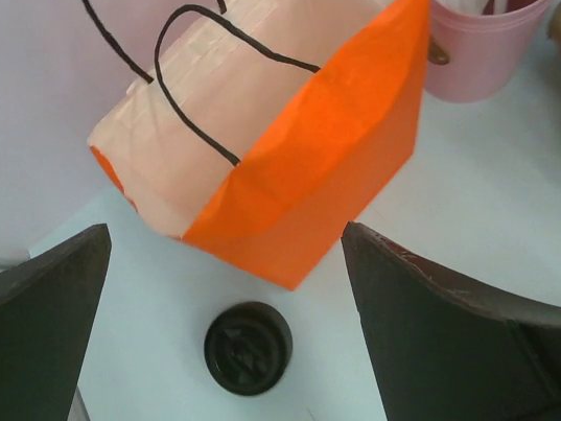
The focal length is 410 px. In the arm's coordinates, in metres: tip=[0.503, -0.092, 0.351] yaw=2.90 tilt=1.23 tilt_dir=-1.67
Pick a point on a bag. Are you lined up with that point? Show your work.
Bag: at (321, 136)
Spot straight below the gripper: (339, 280)
Error right in the picture ≈ 0.023 m, after correcting for the viewing angle (in raw pixels, the point is left of the landing spot)
Error up in the picture ≈ 0.074 m
Picture right, in the arm's axes = (cos(yaw), sin(yaw)) = (cos(2.90), sin(2.90)) = (-0.971, 0.239)
Picture up, in the arm's axes = (-sin(yaw), cos(yaw)) = (-0.239, -0.971)
Move = error right × picture right + error up × picture up = 0.023 × (-0.971, 0.239) + 0.074 × (-0.239, -0.971) = (-0.040, -0.066) m
New position = tip + move = (0.503, -0.092) + (-0.040, -0.066) = (0.463, -0.158) m
Length of the move = √((-0.040)² + (-0.066)²) = 0.077 m
Lined up (within 0.02 m)? 0.077 ≥ 0.02, so no
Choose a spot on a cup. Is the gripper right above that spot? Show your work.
Cup: at (485, 45)
Spot straight below the gripper: (339, 280)
Error right in the picture ≈ 0.158 m
Error up in the picture ≈ 0.192 m
Picture right, in the arm's axes = (cos(yaw), sin(yaw)) = (cos(2.90), sin(2.90)) = (-0.971, 0.239)
Picture up, in the arm's axes = (-sin(yaw), cos(yaw)) = (-0.239, -0.971)
Move = error right × picture right + error up × picture up = 0.158 × (-0.971, 0.239) + 0.192 × (-0.239, -0.971) = (-0.199, -0.149) m
New position = tip + move = (0.503, -0.092) + (-0.199, -0.149) = (0.304, -0.241) m
Length of the move = √((-0.199)² + (-0.149)²) = 0.249 m
Lined up (within 0.02 m)? 0.249 ≥ 0.02, so no
